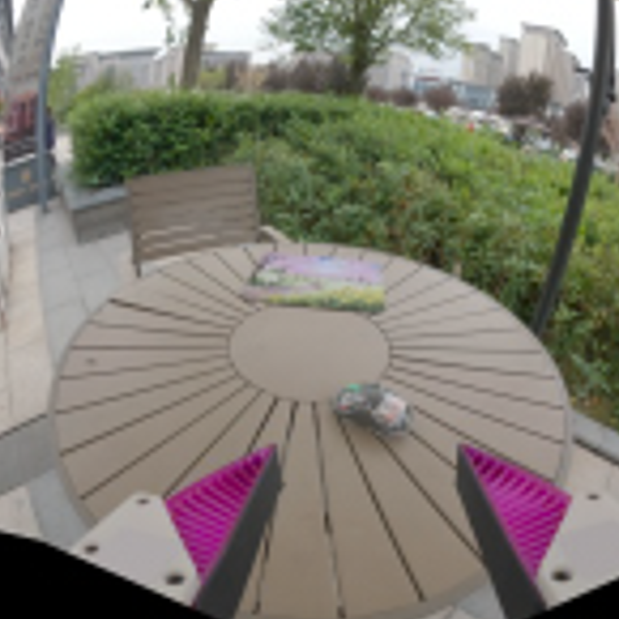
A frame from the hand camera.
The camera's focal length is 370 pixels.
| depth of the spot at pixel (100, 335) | 56.8 centimetres. |
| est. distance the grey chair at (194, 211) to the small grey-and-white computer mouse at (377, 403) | 108.6 centimetres. |
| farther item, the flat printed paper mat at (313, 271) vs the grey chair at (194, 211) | The grey chair. |
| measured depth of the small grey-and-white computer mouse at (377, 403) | 44.3 centimetres. |
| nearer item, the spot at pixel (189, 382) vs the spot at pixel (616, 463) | The spot at pixel (189, 382). |
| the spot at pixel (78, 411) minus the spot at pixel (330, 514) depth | 7.8 centimetres. |
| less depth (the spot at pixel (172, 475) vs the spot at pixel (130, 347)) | The spot at pixel (172, 475). |
